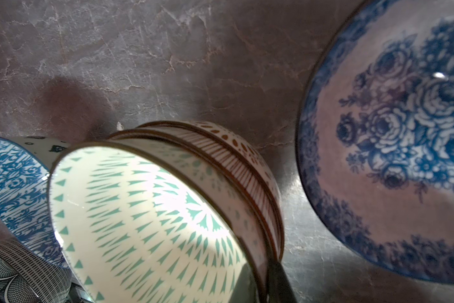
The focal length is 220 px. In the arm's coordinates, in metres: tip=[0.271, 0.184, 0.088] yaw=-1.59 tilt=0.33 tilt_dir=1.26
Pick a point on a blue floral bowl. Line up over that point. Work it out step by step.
Blue floral bowl: pixel (438, 130)
Spot straight below the gripper: (292, 186)
Offset right in the picture ≈ 0.077 m
Offset up in the picture ≈ 0.050 m
Picture right, in the arm's axes = (cos(yaw), sin(yaw)) = (cos(-1.59), sin(-1.59)) = (-0.019, -1.000)
Picture up, in the arm's axes = (-sin(yaw), cos(yaw)) = (1.000, -0.019)
Move = offset right × picture right + offset up × picture up = 0.077 × (-0.019, -1.000) + 0.050 × (1.000, -0.019) = (0.049, -0.078) m
Goal = tip + move = (0.271, 0.184) + (0.049, -0.078) = (0.320, 0.106) m
Length of the move = √(0.049² + (-0.078)²) = 0.092 m
Already lined up (within 0.02 m)? 0.092 ≥ 0.02, so no
